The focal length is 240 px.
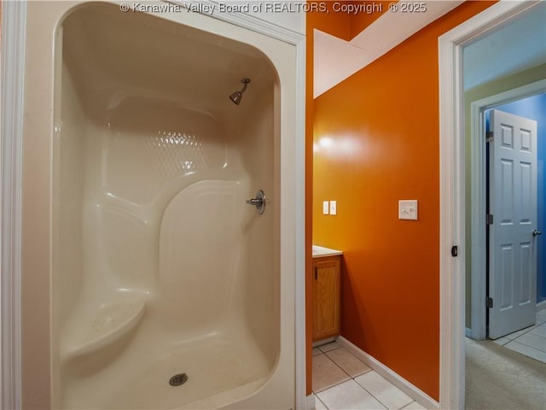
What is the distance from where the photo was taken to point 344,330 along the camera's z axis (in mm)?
1962

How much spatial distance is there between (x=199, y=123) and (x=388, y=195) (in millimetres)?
1466

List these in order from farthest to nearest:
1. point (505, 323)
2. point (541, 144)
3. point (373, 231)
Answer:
point (541, 144) > point (505, 323) > point (373, 231)

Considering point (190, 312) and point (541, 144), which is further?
point (541, 144)

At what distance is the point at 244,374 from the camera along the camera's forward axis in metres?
1.35

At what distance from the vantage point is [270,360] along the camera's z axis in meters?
1.30

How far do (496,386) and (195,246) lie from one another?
2.15 meters

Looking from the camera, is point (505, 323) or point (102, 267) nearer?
point (102, 267)

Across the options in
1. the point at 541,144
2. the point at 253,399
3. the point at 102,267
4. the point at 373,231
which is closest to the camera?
the point at 253,399

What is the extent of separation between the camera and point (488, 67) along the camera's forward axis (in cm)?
189

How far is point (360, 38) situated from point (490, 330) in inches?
101

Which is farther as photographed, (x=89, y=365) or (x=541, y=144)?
(x=541, y=144)

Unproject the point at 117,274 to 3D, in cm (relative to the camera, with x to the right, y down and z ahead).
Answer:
(-98, 44, 149)

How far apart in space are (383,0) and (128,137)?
5.74 ft

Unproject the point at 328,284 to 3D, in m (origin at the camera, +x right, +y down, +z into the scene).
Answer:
(0.44, 0.64, 1.91)

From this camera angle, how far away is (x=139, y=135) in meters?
1.62

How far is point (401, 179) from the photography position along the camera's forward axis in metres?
1.51

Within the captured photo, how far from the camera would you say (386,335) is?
1.59m

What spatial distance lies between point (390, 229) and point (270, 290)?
90cm

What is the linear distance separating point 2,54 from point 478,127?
300 cm

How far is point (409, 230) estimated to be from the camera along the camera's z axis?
1.47m

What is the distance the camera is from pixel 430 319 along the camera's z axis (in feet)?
4.43

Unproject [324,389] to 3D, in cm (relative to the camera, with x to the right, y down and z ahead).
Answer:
(32, 114, 145)
